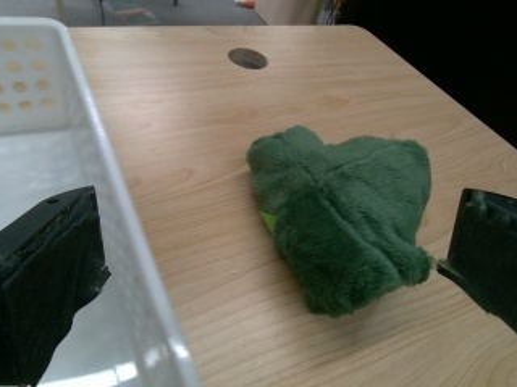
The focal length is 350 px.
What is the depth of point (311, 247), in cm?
20.4
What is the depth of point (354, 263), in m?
0.185
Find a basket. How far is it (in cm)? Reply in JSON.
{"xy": [2, 139], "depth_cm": 26.5}
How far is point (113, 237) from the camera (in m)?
0.174
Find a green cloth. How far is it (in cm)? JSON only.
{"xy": [343, 192], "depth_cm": 21.0}
